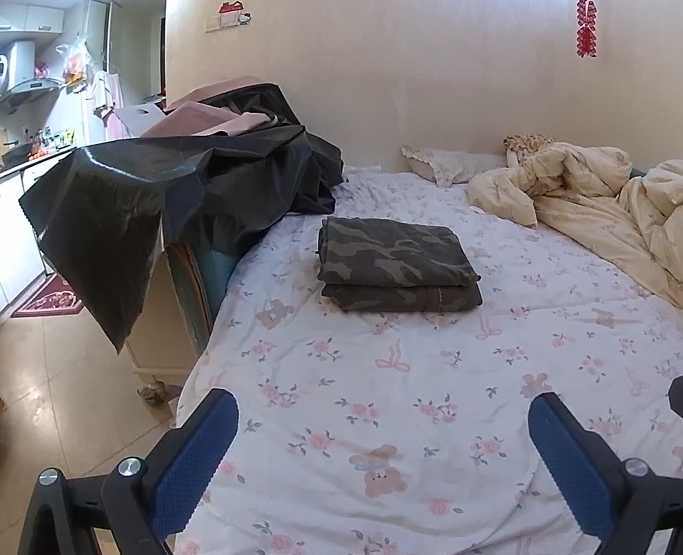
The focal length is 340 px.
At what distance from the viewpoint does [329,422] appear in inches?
13.63

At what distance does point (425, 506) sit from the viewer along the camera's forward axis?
0.251m

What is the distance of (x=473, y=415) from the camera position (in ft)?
1.137

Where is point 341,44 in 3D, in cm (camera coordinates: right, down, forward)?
(-3.5, -108.2, 134.1)

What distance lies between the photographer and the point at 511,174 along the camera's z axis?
3.118ft

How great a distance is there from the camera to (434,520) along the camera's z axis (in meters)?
0.238

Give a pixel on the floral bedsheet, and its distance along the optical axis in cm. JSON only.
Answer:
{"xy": [380, 428], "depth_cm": 34.1}

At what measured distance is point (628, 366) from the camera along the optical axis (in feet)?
1.197

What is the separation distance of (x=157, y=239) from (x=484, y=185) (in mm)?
939

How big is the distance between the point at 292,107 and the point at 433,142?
2.258 feet

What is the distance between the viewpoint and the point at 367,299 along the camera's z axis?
514 millimetres

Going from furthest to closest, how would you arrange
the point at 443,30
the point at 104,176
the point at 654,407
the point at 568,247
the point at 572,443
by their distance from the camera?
the point at 443,30 > the point at 568,247 > the point at 104,176 > the point at 654,407 > the point at 572,443

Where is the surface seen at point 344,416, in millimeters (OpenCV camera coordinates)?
(0, 151, 357)

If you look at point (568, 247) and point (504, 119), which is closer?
point (568, 247)

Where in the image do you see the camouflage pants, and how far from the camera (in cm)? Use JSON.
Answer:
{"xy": [396, 264], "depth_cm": 51.6}

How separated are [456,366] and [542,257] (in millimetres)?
451

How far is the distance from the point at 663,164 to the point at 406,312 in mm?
912

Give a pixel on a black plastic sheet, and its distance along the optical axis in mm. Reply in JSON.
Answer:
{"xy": [157, 199], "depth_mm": 398}

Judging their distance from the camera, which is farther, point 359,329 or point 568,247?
point 568,247

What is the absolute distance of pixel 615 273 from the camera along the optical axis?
2.042 feet
